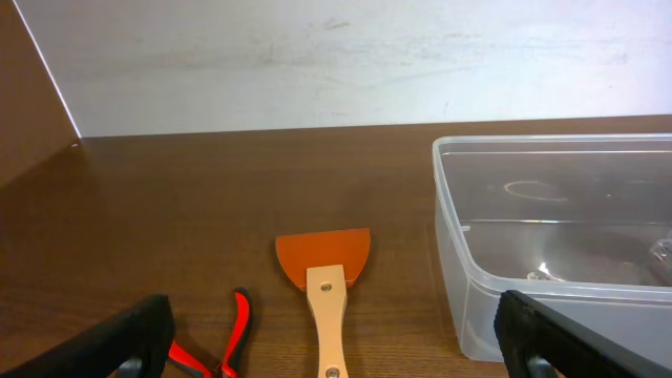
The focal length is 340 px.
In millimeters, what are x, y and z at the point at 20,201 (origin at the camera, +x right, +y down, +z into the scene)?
(-458, 17, 488)

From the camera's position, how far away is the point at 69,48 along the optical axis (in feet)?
1.912

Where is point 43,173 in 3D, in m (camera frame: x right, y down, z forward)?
(-0.485, -0.026, 0.558)

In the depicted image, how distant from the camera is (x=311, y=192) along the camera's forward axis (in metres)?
0.451

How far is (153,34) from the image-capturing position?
55.9cm

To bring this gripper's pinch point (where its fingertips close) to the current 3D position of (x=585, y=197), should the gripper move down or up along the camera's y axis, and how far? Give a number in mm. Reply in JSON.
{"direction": "up", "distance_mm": 25}

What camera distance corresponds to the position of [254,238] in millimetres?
381

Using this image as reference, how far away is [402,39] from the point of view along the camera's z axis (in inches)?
21.15

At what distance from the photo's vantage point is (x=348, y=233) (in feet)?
1.171

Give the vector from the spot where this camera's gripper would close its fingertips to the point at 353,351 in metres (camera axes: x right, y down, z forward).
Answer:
(0.014, 0.090, 0.166)

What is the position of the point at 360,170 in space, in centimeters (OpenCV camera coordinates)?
(3.4, -2.7, 48.9)

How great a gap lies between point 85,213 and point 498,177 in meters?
0.508

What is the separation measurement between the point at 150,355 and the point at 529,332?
3.64 inches

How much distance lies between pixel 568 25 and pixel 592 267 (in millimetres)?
392

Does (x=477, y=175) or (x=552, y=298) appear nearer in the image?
(x=552, y=298)

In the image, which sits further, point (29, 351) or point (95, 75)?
point (95, 75)

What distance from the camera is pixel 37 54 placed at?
0.594 m

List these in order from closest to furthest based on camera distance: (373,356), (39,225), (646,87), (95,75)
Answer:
(373,356) < (39,225) < (646,87) < (95,75)

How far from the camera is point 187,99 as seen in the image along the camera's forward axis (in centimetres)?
61.7

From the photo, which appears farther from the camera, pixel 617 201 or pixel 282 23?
pixel 282 23

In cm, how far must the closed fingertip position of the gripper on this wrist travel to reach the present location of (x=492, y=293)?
12.4

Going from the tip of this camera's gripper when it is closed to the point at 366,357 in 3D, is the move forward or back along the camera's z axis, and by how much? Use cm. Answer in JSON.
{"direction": "forward", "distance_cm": 16.1}

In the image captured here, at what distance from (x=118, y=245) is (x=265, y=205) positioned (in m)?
0.172

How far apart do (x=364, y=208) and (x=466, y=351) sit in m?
0.204

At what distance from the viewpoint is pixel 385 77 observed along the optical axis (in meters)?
0.571

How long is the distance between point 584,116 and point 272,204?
21.66 inches

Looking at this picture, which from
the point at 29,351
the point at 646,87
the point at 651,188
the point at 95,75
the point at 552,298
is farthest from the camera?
the point at 95,75
